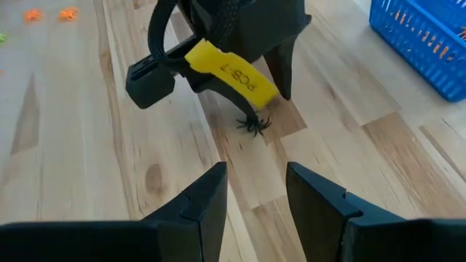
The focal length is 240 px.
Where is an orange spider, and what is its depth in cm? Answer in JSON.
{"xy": [33, 14], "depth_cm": 36.7}
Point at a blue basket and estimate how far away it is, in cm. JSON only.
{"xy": [418, 25], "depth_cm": 21.0}
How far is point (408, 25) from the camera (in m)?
0.22
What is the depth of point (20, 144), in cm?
26.0
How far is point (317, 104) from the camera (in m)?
0.23
